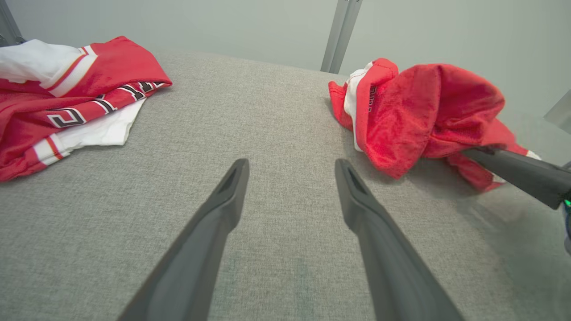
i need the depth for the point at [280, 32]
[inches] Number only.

26.1

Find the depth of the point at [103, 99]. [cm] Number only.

21.9

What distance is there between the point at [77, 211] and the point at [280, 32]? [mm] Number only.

675

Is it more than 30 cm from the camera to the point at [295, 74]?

Yep.

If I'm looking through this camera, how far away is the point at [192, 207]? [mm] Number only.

164

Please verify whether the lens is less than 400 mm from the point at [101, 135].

Yep.

